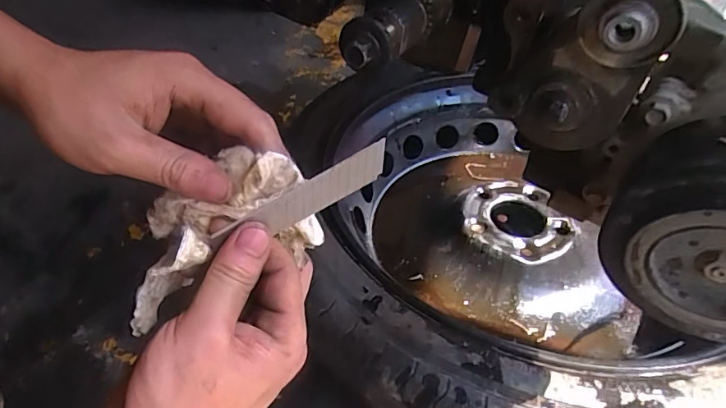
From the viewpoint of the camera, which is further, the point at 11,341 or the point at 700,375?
the point at 11,341

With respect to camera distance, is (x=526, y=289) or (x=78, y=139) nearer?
(x=78, y=139)

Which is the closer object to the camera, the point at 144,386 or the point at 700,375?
the point at 144,386

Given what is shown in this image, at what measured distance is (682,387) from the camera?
43.1 centimetres

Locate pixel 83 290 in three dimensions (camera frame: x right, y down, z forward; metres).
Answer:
(-0.374, 0.115, 0.615)

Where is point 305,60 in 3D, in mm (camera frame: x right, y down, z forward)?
(-129, -315, 1068)

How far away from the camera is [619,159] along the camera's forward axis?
314mm

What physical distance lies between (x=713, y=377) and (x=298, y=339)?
14.78 inches

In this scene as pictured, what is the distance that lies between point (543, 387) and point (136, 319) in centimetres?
32.2

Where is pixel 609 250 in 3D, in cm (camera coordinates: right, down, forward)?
(13.1, 2.5, 28.5)

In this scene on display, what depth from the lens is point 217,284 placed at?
0.23m

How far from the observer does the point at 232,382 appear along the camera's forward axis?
0.21 meters

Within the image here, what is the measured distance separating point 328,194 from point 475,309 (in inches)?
17.20

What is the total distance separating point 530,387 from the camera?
41.7 cm

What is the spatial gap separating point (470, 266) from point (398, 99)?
296 mm

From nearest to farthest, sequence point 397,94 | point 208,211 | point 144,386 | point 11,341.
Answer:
point 144,386 → point 208,211 → point 11,341 → point 397,94

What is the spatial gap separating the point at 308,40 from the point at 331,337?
835 mm

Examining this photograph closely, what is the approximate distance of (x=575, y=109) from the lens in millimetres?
290

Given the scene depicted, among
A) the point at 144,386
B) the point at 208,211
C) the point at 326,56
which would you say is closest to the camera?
the point at 144,386

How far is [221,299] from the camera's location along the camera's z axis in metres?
0.22

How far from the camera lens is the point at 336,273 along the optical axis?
0.48 m

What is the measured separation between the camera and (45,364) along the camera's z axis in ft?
1.78

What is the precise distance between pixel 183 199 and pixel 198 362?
0.08 metres
